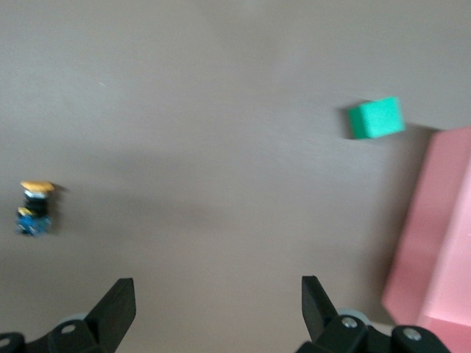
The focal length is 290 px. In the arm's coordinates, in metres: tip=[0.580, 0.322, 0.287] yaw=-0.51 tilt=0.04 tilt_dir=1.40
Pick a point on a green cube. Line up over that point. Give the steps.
Green cube: at (378, 118)
Spot straight below the gripper: (231, 200)
Error right in the picture ≈ 0.208 m
Error up in the picture ≈ 0.121 m
Picture right, in the arm's axes = (cos(yaw), sin(yaw)) = (cos(-0.51), sin(-0.51)) = (0.873, -0.488)
Picture up, in the arm's axes = (-sin(yaw), cos(yaw)) = (0.488, 0.873)
Move = error right * picture right + error up * picture up = 0.208 * (0.873, -0.488) + 0.121 * (0.488, 0.873) = (0.241, 0.004) m
New position = tip + move = (0.580, 0.322) + (0.241, 0.004) = (0.821, 0.326) m
Distance to move = sqrt(0.241^2 + 0.004^2) = 0.241 m
Lined up already (within 0.02 m)? 0.241 >= 0.02, so no
